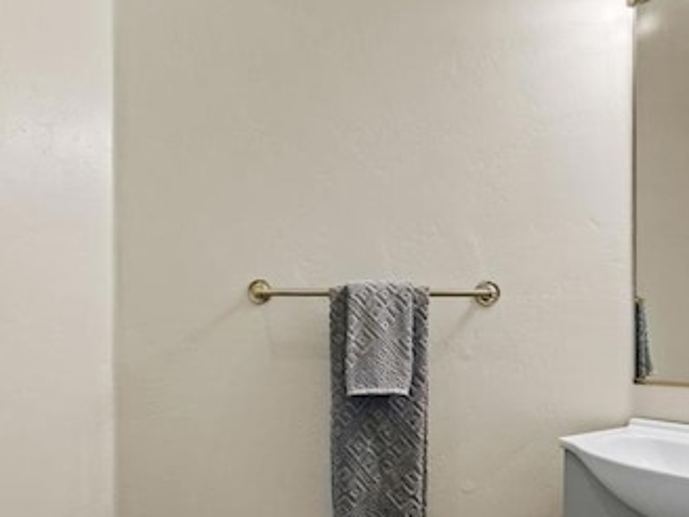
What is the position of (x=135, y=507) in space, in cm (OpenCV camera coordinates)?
(-59, 70, 169)

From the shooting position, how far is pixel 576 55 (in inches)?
71.0

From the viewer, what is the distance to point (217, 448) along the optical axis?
1709 mm

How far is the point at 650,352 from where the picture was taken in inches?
67.1

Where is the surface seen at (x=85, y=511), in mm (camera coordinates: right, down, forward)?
(-690, 673, 1592)

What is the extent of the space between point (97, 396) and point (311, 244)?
72cm

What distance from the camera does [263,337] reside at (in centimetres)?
174

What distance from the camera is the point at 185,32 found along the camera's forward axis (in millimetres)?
1831

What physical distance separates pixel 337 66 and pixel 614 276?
943 millimetres

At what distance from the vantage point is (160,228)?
1.78m

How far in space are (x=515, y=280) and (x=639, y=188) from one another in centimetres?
41

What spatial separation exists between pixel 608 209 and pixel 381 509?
100cm

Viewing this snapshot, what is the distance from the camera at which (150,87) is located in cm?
182

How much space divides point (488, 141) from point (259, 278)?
28.4 inches

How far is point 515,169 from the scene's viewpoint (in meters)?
1.77

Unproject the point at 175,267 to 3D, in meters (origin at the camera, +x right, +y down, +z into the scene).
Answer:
(-0.48, 0.03, 1.76)

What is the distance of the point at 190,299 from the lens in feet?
5.74

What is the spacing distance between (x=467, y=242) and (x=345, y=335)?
16.7 inches
